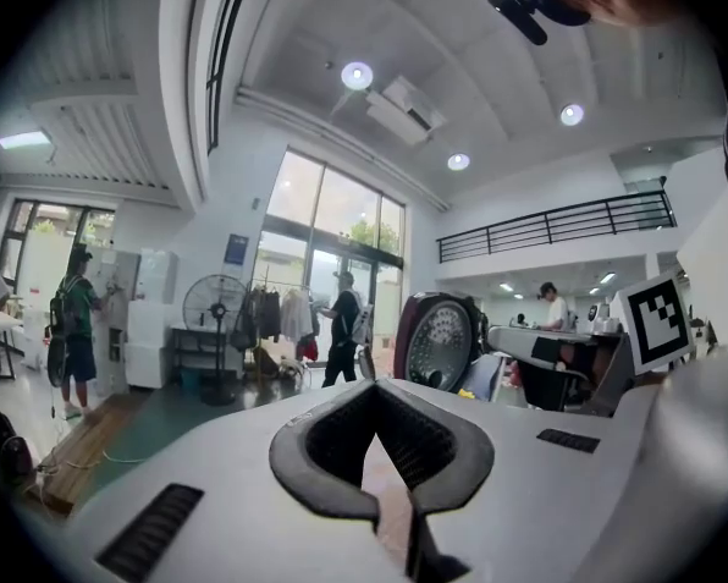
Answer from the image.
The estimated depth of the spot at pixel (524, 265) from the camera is 3.4m.
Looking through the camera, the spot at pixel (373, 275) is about 4.3m away.
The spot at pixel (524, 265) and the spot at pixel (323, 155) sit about 5.2m from each other.
